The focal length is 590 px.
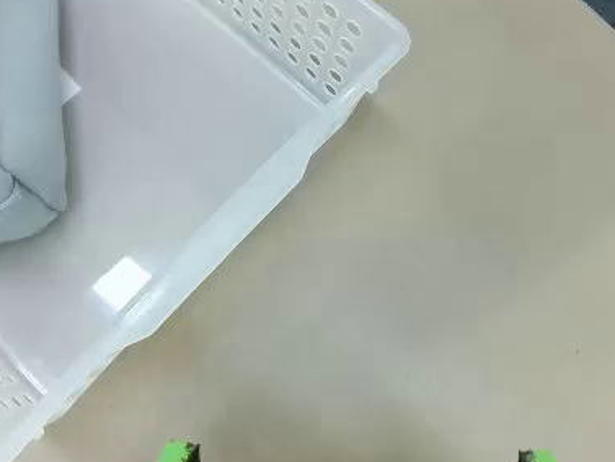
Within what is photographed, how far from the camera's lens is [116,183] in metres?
0.27

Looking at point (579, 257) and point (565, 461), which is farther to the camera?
point (579, 257)

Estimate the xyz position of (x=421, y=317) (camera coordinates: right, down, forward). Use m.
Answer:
(0.052, 0.039, 0.262)

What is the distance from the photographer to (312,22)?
24.2 cm

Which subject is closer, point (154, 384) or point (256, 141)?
point (154, 384)

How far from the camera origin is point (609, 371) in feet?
0.87

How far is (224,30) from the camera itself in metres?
0.29

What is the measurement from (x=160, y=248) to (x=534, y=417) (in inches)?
7.55

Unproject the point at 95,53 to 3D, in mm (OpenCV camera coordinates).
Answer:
(-109, -92, 280)

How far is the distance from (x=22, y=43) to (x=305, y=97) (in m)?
0.14

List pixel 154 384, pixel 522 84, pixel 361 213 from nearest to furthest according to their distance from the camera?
pixel 154 384
pixel 361 213
pixel 522 84

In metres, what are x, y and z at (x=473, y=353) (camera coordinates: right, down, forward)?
(0.077, 0.056, 0.260)

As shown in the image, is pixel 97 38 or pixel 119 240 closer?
pixel 119 240

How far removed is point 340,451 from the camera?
244 millimetres

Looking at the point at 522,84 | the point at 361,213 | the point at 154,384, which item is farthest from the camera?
the point at 522,84

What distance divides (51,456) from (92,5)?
0.23 metres

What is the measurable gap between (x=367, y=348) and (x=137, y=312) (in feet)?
0.38

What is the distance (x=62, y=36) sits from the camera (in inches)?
11.11

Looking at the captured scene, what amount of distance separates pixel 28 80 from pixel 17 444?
0.15 meters

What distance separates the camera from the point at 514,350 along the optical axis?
0.26 m

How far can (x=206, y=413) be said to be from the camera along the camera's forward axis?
0.796ft

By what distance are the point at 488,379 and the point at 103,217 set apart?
7.61 inches

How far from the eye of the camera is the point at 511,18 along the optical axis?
12.22 inches
